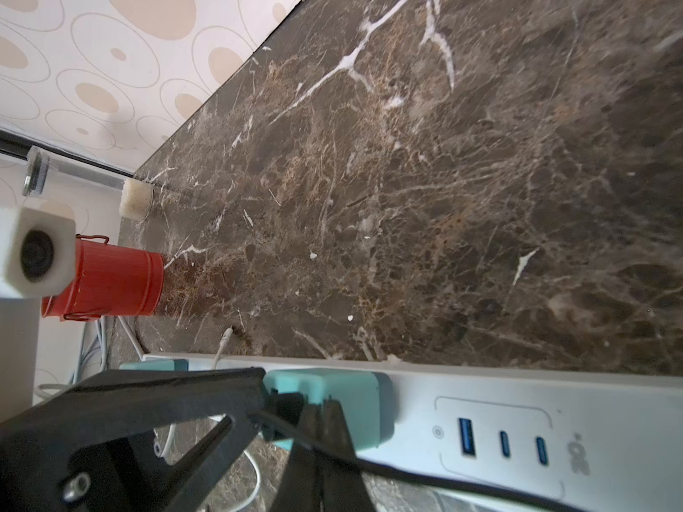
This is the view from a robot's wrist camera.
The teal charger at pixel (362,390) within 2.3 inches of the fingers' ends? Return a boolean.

true

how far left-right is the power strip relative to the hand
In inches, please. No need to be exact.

3 inches to the right

